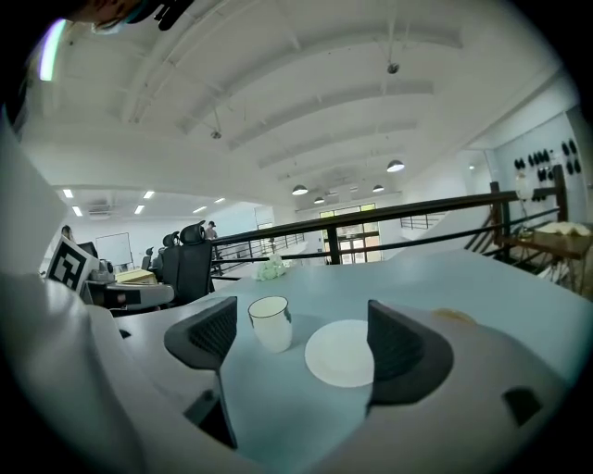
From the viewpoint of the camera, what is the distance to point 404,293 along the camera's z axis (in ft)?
1.064

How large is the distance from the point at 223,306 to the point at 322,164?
569.3 cm

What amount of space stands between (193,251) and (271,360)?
3.440 ft

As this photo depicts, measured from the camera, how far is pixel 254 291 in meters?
0.546

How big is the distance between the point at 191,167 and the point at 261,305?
377.3 centimetres

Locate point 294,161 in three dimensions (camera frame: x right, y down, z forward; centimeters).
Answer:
(-12.8, -261.6, 475.3)

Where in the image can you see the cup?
(271, 321)

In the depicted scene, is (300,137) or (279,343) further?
(300,137)

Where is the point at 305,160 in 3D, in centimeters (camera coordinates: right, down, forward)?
(27.8, -268.4, 480.3)

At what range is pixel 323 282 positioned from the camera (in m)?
0.531

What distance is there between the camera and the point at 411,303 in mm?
275

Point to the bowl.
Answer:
(455, 315)

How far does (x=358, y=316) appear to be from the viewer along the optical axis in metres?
0.292

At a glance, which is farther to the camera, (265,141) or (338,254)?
(265,141)

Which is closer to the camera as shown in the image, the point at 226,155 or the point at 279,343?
the point at 279,343

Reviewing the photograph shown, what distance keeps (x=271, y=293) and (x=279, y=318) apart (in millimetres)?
318

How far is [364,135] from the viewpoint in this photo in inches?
138.80

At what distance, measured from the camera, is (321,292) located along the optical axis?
1.501 feet

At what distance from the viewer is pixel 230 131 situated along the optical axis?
9.653 feet
